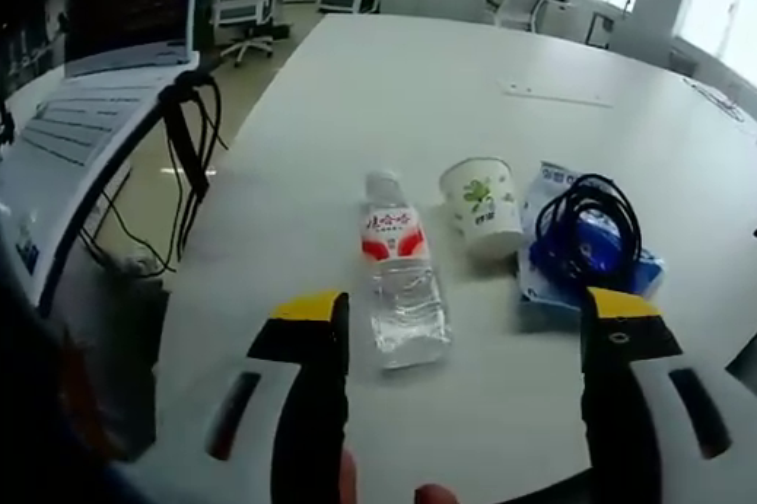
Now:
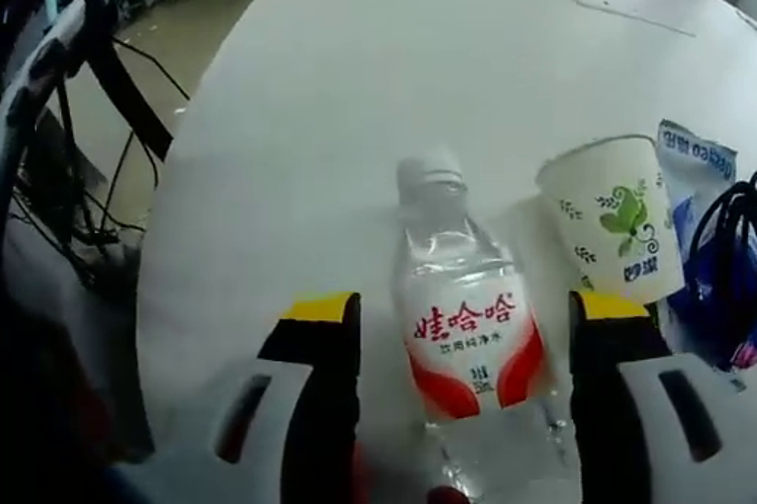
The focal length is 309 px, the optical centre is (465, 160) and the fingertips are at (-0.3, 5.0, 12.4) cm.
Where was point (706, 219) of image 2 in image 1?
[549, 206]
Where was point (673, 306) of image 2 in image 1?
[530, 262]
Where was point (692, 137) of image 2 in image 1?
[566, 172]
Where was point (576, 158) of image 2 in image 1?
[455, 169]
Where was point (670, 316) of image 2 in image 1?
[528, 267]
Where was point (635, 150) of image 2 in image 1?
[488, 165]
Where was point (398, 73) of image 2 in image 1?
[372, 135]
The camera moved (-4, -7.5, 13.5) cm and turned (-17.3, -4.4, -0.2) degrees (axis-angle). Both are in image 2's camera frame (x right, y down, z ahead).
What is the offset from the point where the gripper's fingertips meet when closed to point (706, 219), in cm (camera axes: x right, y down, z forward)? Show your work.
Same point in image 1: (549, 206)
Lens distortion: too large to triangulate
Estimated depth ≈ 13.6 cm
Right of the camera ≈ 14.0 cm
Down from the camera ≈ 3.4 cm
Offset = (right, down, depth) − fingertips = (14.0, 3.4, 13.6) − (-0.3, 5.0, 12.4) = (14.3, -1.6, 1.2) cm
Between the fingers? no
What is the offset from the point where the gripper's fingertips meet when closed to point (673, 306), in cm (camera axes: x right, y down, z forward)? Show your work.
Same point in image 1: (530, 262)
Lens distortion: too large to triangulate
Estimated depth ≈ 13.4 cm
Right of the camera ≈ 12.1 cm
Down from the camera ≈ 8.5 cm
Offset = (right, down, depth) − fingertips = (12.1, 8.5, 13.4) − (-0.3, 5.0, 12.4) = (12.4, 3.5, 1.0) cm
Between the fingers? no
